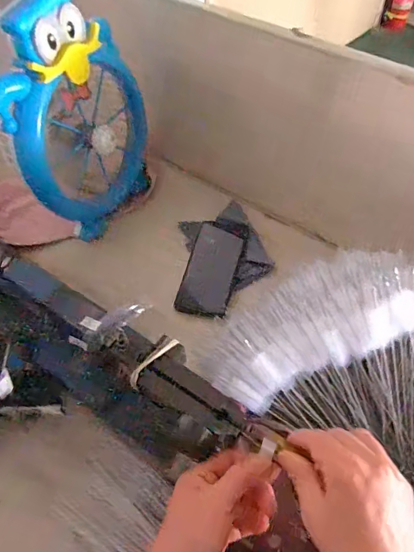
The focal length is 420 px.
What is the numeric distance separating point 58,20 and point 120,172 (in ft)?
0.74

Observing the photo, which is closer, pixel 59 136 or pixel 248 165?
pixel 59 136

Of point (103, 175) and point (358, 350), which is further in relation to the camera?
point (103, 175)

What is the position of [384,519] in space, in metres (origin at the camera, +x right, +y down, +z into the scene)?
(0.114, 0.156, 0.251)

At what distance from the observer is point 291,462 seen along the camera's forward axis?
31.3 cm

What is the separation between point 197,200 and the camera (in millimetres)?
732

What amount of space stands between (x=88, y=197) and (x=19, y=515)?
1.448 ft

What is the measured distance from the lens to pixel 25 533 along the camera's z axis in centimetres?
44.8

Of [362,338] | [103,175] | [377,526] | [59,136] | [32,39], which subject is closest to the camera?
[377,526]

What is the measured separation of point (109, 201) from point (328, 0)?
229.3 cm

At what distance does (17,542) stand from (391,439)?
16.37 inches

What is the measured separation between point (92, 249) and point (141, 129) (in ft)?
0.68

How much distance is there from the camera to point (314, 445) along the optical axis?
0.30 meters

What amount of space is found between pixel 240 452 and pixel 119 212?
489 mm

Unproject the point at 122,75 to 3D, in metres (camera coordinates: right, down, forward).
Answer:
(-0.120, -0.287, 0.656)

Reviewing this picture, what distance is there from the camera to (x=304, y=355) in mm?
416

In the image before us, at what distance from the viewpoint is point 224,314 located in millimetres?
575

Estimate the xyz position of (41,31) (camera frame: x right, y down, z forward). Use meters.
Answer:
(-0.182, -0.268, 0.512)

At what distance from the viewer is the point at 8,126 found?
543mm

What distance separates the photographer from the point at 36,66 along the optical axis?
0.52 m

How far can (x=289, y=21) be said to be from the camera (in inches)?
84.69

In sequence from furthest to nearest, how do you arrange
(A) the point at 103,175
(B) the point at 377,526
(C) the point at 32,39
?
(A) the point at 103,175 → (C) the point at 32,39 → (B) the point at 377,526

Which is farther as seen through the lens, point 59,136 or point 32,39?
point 59,136
